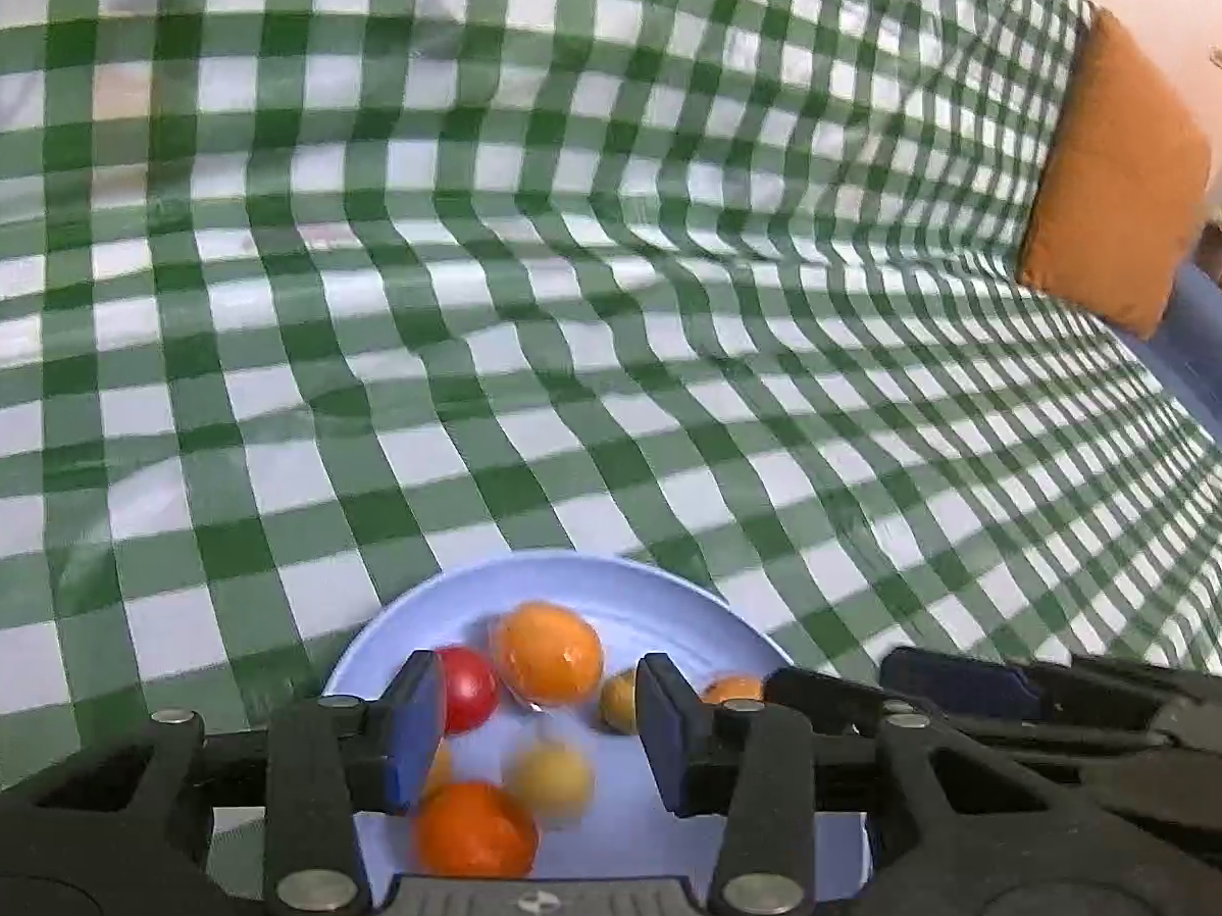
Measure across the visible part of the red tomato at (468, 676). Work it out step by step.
Real span ≈ 2.7 cm
Opposite edges: (465, 646), (474, 727)
Apparent span = sqrt((474 - 465)^2 + (727 - 646)^2) = 81 px
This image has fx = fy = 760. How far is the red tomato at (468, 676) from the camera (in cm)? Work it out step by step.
Distance = focal length * real span / apparent span = 760 * 2.7 / 81 = 25.3 cm
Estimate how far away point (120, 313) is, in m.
0.325
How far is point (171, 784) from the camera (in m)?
0.072
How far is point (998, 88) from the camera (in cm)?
67.9
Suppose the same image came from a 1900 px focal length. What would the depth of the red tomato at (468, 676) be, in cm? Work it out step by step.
Distance = focal length * real span / apparent span = 1900 * 2.7 / 81 = 63.3 cm
